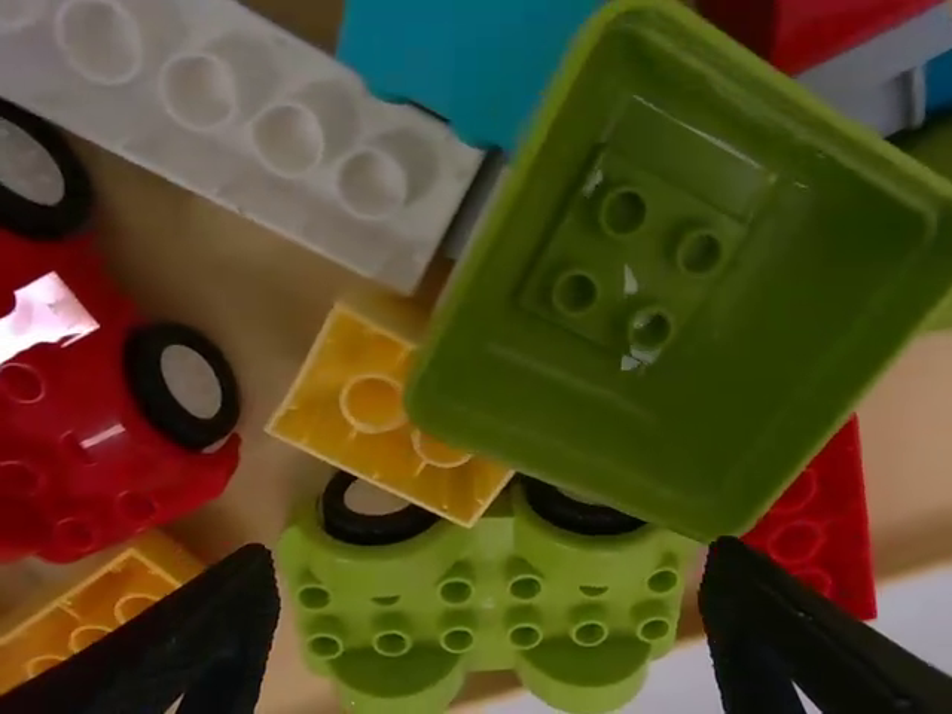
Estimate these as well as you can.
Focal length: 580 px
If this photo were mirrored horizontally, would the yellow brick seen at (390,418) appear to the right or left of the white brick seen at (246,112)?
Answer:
left
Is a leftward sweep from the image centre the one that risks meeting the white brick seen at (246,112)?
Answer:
yes
